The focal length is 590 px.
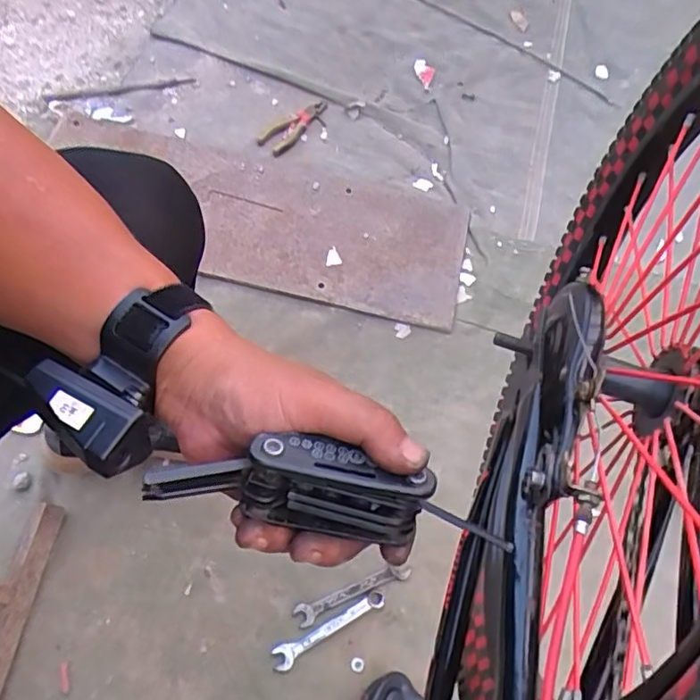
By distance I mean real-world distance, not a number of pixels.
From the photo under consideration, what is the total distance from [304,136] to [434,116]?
269 millimetres

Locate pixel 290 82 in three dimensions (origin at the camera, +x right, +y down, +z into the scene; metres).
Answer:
(-0.121, -0.545, 1.196)

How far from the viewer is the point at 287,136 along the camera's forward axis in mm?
1123

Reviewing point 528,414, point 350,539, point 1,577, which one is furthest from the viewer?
point 1,577

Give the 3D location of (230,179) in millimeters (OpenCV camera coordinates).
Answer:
(-210, -302, 1036)

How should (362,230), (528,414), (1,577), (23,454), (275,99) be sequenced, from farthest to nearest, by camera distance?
(275,99) → (362,230) → (23,454) → (1,577) → (528,414)

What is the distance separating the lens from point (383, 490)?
0.268 meters

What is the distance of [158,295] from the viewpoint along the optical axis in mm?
307

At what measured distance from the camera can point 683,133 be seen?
40.9cm

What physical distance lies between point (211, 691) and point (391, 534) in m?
0.543

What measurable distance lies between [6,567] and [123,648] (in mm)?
171

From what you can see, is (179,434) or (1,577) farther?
(1,577)

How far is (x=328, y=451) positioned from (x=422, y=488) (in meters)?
0.047

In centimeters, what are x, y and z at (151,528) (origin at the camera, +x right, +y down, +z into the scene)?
(-25.9, 23.2, 76.4)

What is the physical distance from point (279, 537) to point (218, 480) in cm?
4.1

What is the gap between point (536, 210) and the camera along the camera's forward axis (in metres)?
1.055

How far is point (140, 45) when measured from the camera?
119.3 cm

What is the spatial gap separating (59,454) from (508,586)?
2.044 feet

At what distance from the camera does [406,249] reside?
3.256ft

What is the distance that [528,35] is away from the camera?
123.9 cm

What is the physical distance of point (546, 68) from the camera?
3.918ft

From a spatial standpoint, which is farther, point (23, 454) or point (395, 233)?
point (395, 233)

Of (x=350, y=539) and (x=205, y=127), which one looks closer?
(x=350, y=539)
